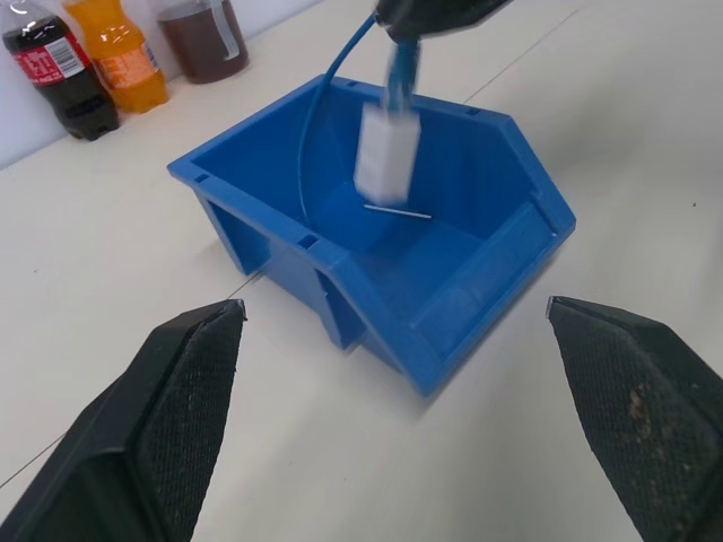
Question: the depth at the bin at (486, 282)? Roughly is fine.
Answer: Maybe 20cm.

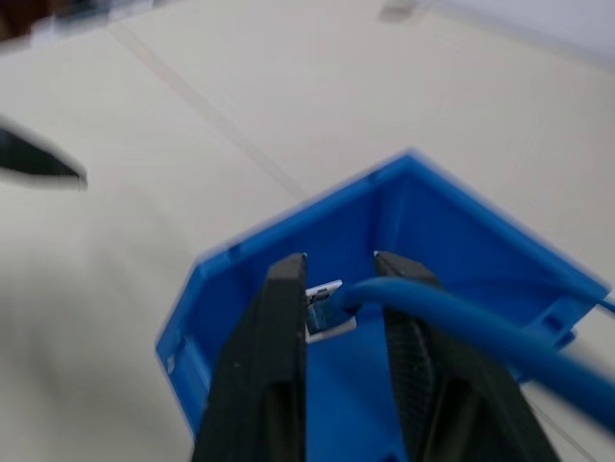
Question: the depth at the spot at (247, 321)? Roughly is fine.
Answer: Maybe 7cm.

